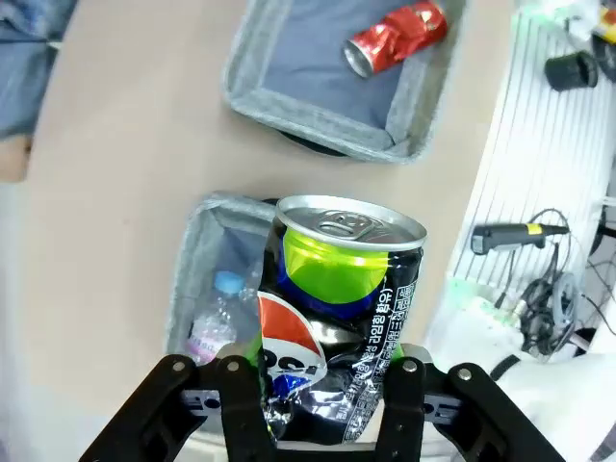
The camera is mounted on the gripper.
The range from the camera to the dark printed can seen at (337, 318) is 109 mm.
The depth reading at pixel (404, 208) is 486 mm.
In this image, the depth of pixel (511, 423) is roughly 80 mm.
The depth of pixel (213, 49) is 380 mm.
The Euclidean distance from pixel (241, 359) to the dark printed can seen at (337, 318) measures 36 mm.
